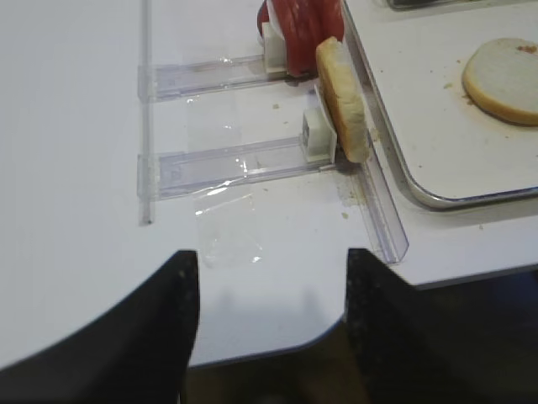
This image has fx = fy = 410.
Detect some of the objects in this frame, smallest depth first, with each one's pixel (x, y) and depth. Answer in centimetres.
1. bread slice: [340, 87]; 26.0 cm
2. white plastic block: [316, 137]; 30.3 cm
3. clear tape: [226, 220]; 31.0 cm
4. bread slice: [501, 77]; 35.3 cm
5. clear tape: [212, 120]; 35.9 cm
6. white plastic block: [275, 56]; 36.1 cm

